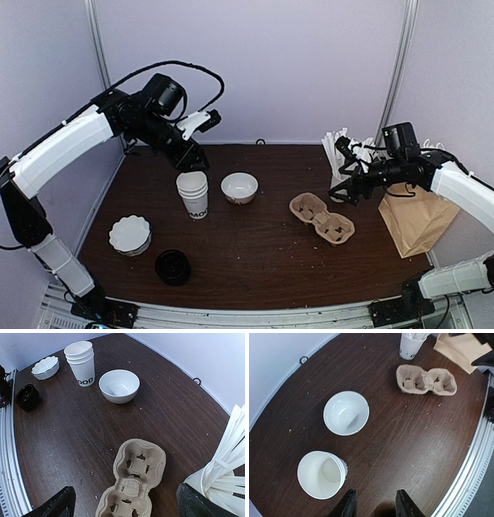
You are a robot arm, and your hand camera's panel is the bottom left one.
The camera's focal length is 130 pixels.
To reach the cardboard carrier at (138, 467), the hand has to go right.
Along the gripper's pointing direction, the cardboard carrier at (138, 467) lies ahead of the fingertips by 17 centimeters.
